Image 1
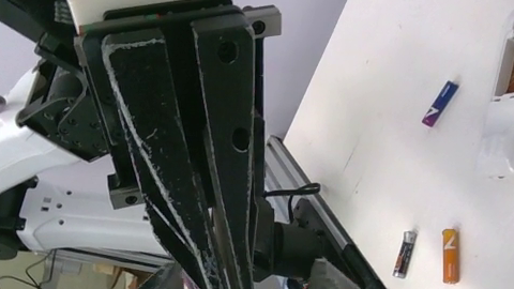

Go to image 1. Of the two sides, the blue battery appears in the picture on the right.
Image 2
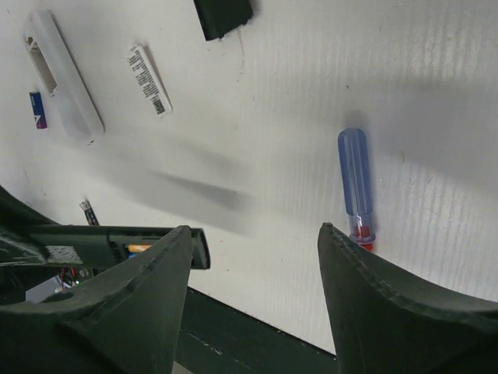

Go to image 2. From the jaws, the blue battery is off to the left as seen in the photo.
